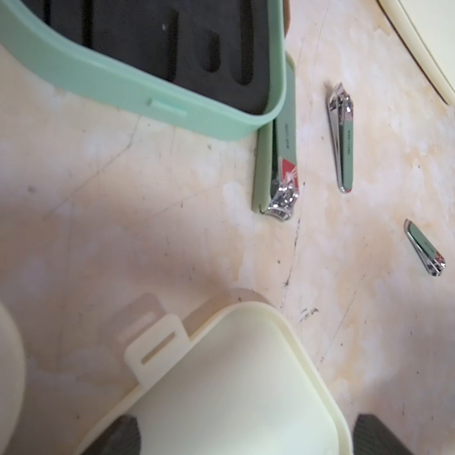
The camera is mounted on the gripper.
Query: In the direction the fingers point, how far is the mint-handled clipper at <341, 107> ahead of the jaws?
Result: 0.136 meters forward.
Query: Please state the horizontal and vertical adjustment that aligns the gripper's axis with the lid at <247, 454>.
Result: 0.002 meters right / 0.035 meters down.
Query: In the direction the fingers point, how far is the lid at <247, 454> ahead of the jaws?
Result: 0.015 meters forward.
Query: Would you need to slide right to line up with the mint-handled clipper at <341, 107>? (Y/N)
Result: Y.
